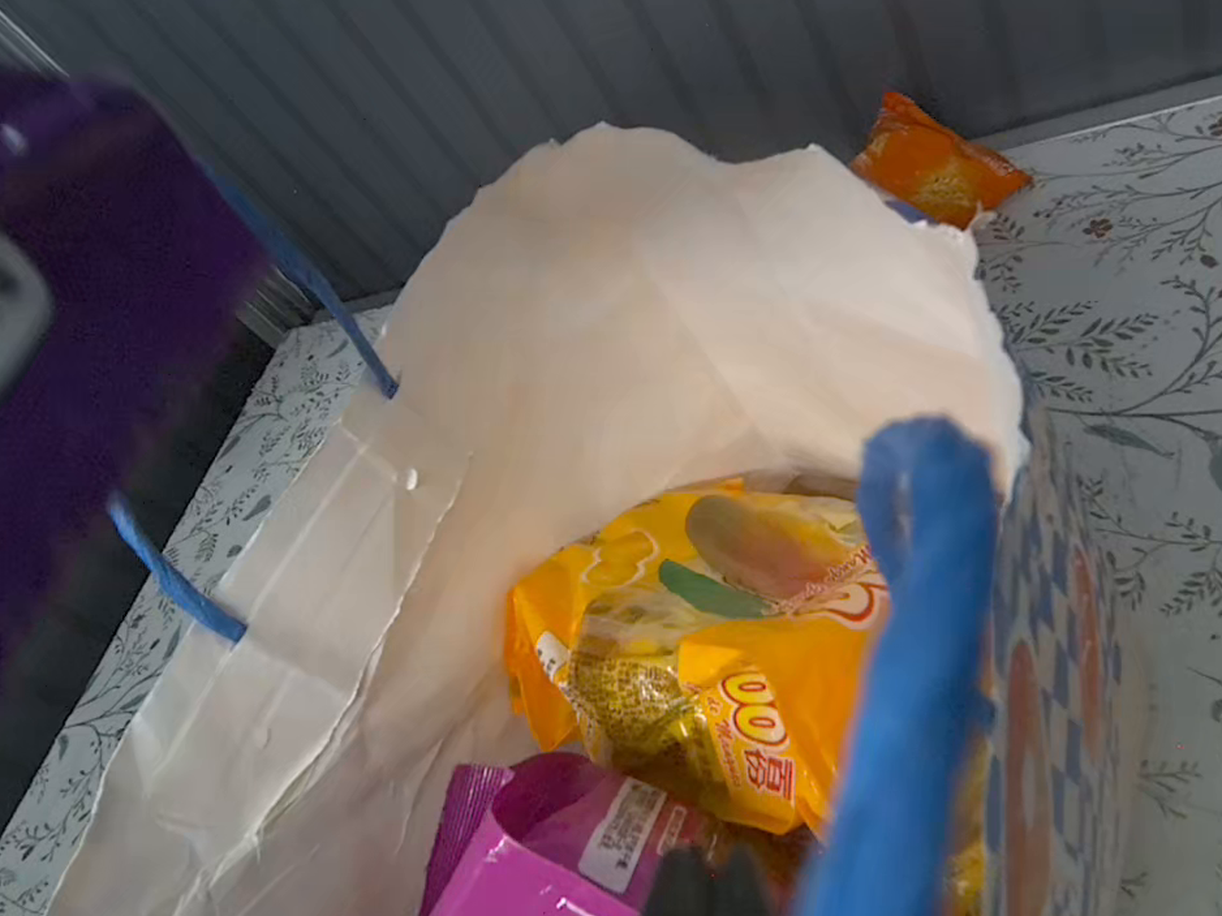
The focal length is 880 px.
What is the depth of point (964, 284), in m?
0.206
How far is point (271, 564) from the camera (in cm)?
24.5
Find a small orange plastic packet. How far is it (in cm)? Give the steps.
Position in the image: (917, 163)
Opposite edges: (872, 129), (996, 206)
Apparent span = √((996 − 872)² + (206 − 129)²) = 146 px
Physical span ≈ 9.4 cm
Depth = focal length × physical span / apparent span = 880 × 9.4 / 146 = 56.7 cm
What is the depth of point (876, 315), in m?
0.249
